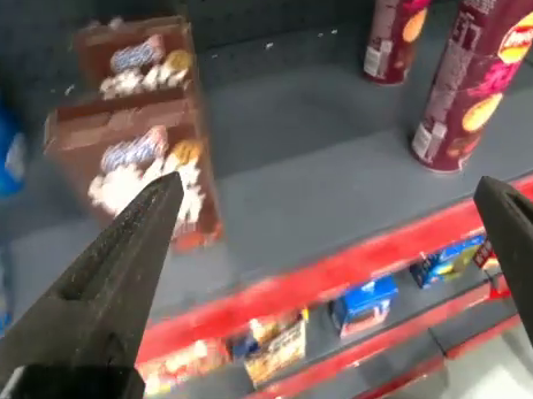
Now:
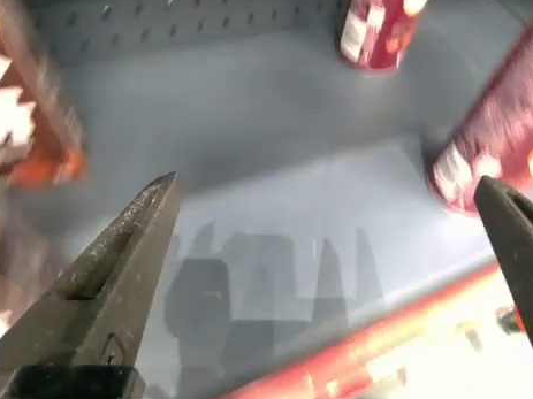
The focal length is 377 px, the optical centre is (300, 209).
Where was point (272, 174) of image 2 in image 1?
[324, 153]
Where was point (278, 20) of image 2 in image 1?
[318, 59]
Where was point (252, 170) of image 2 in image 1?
[312, 151]
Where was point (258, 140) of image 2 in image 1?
[313, 134]
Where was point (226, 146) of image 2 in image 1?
[293, 138]
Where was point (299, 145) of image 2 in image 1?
[341, 135]
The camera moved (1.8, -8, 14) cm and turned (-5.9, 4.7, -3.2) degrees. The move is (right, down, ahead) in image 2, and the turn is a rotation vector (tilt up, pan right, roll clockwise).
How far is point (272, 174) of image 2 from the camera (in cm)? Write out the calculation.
In image 1: (324, 153)
Lens distortion: small
With the camera's turn undone = (324, 153) rotated by (5.9, -4.7, 3.2) degrees = (297, 113)
Parallax in y = 113 - 174 = -61 px
Pixels from centre = 113 - 209 = -96 px
Depth = (focal length · move down - pixels from centre · move ahead) / parallax = (377 · (-8) - (-96) · 14) / (-61) = (-3016 - (-1344)) / (-61) = -1672 / (-61) = 27.4 cm
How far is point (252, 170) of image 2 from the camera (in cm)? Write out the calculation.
In image 1: (312, 151)
Lens distortion: small
With the camera's turn undone = (312, 151) rotated by (5.9, -4.7, 3.2) degrees = (285, 110)
Parallax in y = 110 - 170 = -60 px
Pixels from centre = 110 - 209 = -99 px
Depth = (focal length · move down - pixels from centre · move ahead) / parallax = (377 · (-8) - (-99) · 14) / (-60) = (-3016 - (-1386)) / (-60) = -1630 / (-60) = 27.2 cm
